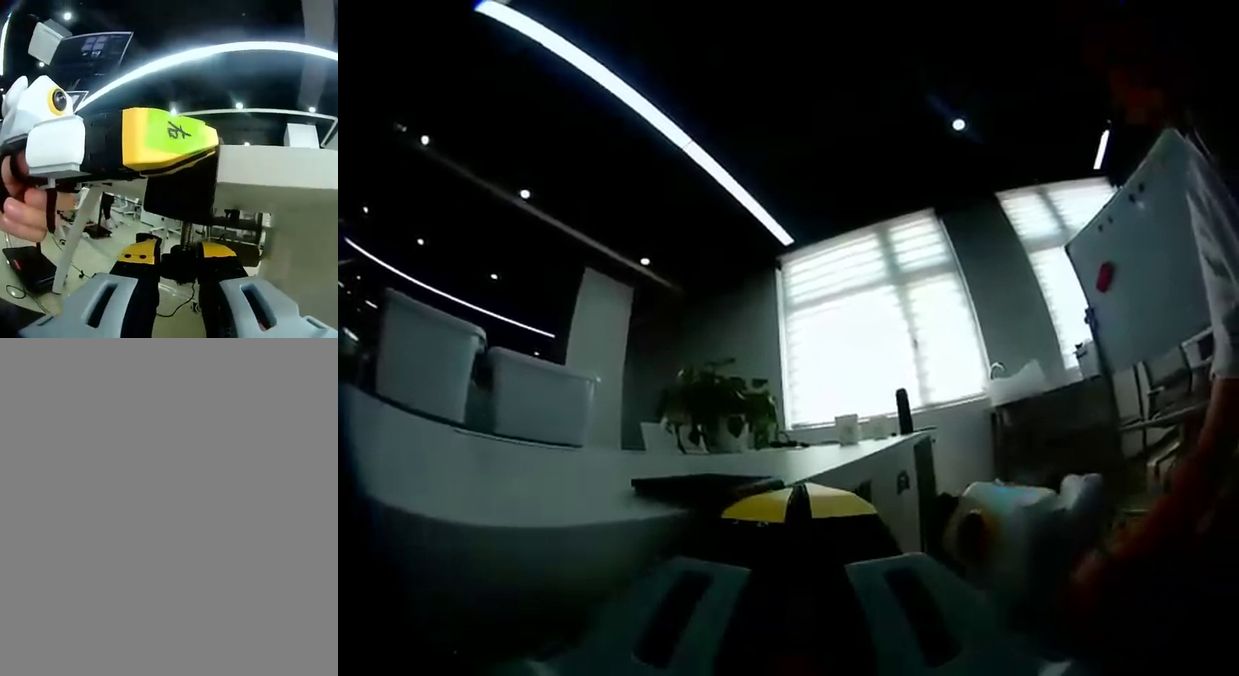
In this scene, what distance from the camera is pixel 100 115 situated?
0.207 feet

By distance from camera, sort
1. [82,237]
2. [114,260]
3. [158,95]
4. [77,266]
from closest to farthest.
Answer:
[77,266]
[114,260]
[82,237]
[158,95]

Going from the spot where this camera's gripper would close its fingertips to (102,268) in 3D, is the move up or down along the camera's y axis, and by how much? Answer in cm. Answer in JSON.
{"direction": "down", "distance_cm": 77.9}

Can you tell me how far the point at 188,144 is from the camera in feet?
0.22

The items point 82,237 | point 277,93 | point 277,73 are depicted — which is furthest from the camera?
point 277,93

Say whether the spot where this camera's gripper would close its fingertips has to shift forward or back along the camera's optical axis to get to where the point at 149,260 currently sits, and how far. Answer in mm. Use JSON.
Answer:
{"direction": "back", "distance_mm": 50}

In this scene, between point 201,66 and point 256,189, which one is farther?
point 201,66

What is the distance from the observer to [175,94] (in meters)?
3.14

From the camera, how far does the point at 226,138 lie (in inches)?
167.24

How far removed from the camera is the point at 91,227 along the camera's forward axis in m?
1.80

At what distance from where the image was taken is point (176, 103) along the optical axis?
3413 mm

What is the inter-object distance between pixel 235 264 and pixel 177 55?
2391 millimetres

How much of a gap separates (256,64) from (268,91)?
729 millimetres

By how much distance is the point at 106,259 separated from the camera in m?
1.15

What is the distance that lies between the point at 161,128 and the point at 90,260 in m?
1.48

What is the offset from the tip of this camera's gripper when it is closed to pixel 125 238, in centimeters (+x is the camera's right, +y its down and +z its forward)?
(-68.3, 96.6, 185.6)

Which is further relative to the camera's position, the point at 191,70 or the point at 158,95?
the point at 158,95

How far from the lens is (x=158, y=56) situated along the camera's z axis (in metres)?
2.18

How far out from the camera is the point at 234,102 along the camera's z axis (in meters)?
2.84

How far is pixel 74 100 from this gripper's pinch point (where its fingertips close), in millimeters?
893

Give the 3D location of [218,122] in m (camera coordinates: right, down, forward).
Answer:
(1.293, -1.245, 3.646)

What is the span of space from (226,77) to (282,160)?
9.923ft

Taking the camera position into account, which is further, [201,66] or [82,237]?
[201,66]

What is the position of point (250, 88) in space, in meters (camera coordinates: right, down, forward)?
(1.604, -1.635, 2.369)

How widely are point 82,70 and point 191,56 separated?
1674 millimetres

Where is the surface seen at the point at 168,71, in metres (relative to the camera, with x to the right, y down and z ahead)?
(-0.048, -1.948, 2.524)

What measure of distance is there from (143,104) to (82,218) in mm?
3697
